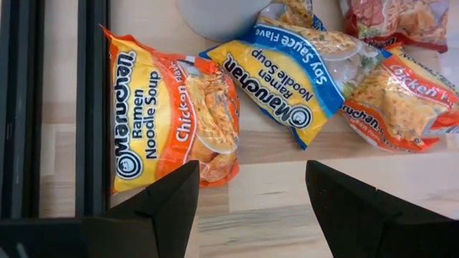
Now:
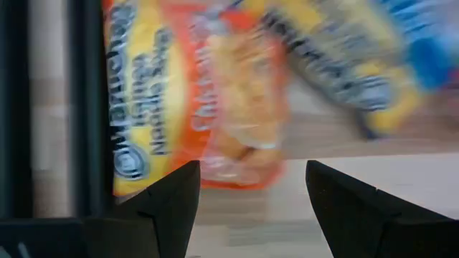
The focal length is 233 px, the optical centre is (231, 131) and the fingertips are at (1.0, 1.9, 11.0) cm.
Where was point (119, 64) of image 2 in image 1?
[124, 94]
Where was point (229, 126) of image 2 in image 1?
[202, 138]
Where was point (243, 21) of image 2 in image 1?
[209, 67]
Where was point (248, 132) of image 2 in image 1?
[215, 142]
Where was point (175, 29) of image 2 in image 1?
[164, 72]
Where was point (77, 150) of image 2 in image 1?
[82, 158]
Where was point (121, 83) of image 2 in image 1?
[125, 107]
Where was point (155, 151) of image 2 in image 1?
[148, 156]
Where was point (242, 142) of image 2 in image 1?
[211, 149]
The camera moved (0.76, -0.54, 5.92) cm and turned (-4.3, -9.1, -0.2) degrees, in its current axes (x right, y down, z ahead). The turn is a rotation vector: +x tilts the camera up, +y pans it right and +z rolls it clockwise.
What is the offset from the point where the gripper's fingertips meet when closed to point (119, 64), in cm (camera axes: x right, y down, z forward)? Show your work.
Same point in image 1: (124, 94)
Lens distortion: small
With the camera's turn undone = (124, 94) rotated by (4.3, 9.1, 0.2) degrees = (165, 78)
Shift in x = 165 - 119 = 46 px
Pixels from centre = 165 - 231 = -66 px
Depth = (focal length × move right - pixels from centre × move ahead) / shift = (233 × 0.76 - (-66) × 5.92) / 46 = (177.08 - (-390.72)) / 46 = 567.8 / 46 = 12.3 cm
Right of the camera = (x - centre x) × depth / focal length = (119 - 231) × 12.3 / 233 = -5.9 cm
Down from the camera = (y - centre y) × depth / focal length = (64 - 131) × 12.3 / 233 = -3.5 cm
Offset = (right, down, depth) - fingertips = (-5.9, -3.5, 12.3) - (1.0, 1.9, 11.0) = (-6.9, -5.4, 1.3) cm
Between the fingers? no
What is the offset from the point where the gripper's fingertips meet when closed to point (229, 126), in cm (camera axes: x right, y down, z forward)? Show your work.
Same point in image 1: (202, 138)
Lens distortion: small
With the camera's turn undone = (202, 138) rotated by (4.3, 9.1, 0.2) degrees = (239, 120)
Shift in x = 239 - 229 = 10 px
Pixels from centre = 239 - 231 = 8 px
Depth = (focal length × move right - pixels from centre × move ahead) / shift = (233 × 0.76 - 8 × 5.92) / 10 = (177.08 - 47.36) / 10 = 129.72 / 10 = 13.0 cm
Right of the camera = (x - centre x) × depth / focal length = (229 - 231) × 13.0 / 233 = -0.1 cm
Down from the camera = (y - centre y) × depth / focal length = (126 - 131) × 13.0 / 233 = -0.3 cm
Offset = (right, down, depth) - fingertips = (-0.1, -0.3, 13.0) - (1.0, 1.9, 11.0) = (-1.1, -2.2, 2.0) cm
Between the fingers? no
